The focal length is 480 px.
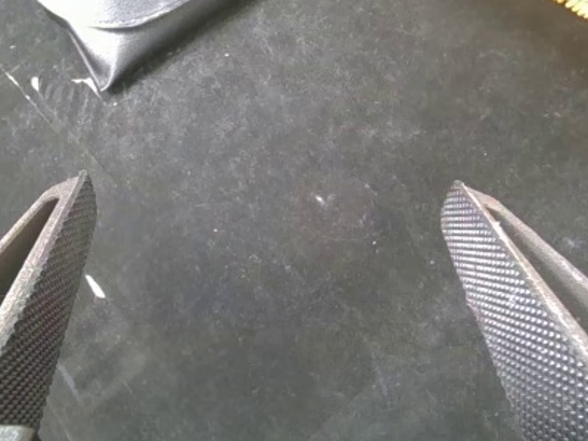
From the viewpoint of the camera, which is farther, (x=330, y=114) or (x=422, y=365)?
(x=330, y=114)

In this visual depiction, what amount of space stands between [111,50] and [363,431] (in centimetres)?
24.3

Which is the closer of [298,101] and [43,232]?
[43,232]

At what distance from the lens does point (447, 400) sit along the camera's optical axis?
0.21 m

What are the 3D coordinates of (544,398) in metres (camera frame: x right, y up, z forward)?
(0.046, -0.033, 0.094)

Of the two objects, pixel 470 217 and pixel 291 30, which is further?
pixel 291 30

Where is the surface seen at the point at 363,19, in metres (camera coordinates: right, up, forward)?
(0.036, 0.107, 0.260)

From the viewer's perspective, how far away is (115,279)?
26.2 centimetres

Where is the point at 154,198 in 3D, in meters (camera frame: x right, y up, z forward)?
(-0.081, 0.013, 0.267)

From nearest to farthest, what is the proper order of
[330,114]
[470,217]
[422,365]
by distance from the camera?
[470,217], [422,365], [330,114]

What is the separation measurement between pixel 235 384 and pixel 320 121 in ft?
0.46

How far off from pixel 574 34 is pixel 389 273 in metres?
0.14

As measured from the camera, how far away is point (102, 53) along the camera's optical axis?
271 mm

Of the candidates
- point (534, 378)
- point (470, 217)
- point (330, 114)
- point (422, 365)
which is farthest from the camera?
point (330, 114)

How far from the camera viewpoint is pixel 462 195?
5.16 inches

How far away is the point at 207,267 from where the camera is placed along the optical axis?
25.2cm

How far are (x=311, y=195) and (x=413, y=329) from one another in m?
0.08

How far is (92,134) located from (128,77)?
0.140ft

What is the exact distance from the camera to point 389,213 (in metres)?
0.24

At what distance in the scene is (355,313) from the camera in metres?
0.23

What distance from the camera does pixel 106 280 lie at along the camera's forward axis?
0.863 feet

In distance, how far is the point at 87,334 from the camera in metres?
0.26

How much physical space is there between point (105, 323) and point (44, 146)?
0.12 m
